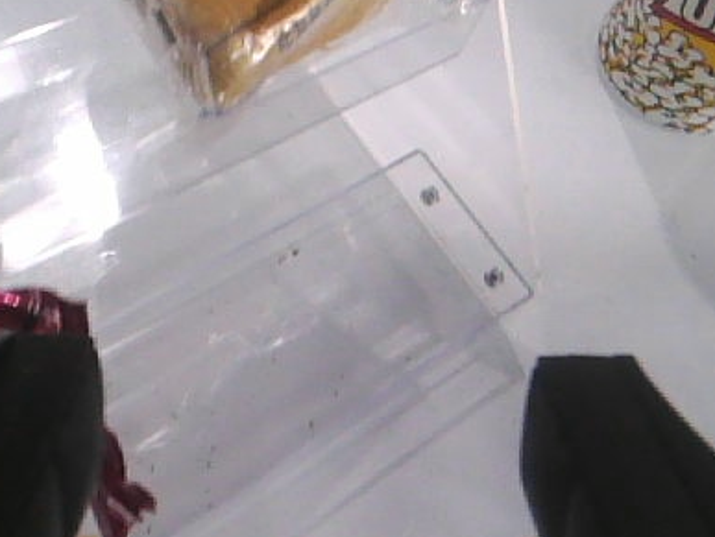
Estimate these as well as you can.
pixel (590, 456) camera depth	92 millimetres.
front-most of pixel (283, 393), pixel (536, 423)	Pixel (536, 423).
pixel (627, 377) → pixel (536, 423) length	12 millimetres.
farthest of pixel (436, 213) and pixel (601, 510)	Pixel (436, 213).
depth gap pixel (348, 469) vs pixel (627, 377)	248 millimetres.
